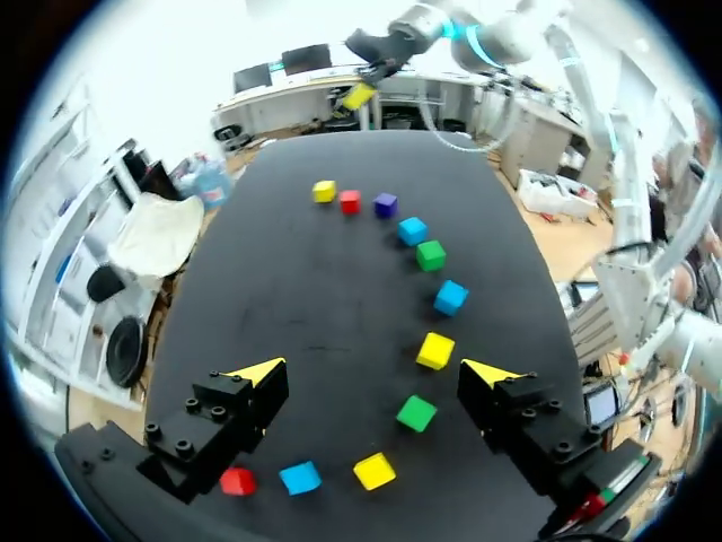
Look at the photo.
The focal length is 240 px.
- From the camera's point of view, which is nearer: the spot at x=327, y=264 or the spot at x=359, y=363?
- The spot at x=359, y=363
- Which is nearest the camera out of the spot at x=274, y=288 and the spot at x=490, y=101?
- The spot at x=274, y=288
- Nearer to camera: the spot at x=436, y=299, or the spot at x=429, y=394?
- The spot at x=429, y=394
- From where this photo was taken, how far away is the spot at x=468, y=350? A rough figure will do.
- 11 in
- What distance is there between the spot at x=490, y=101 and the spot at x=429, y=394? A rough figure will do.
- 106 in
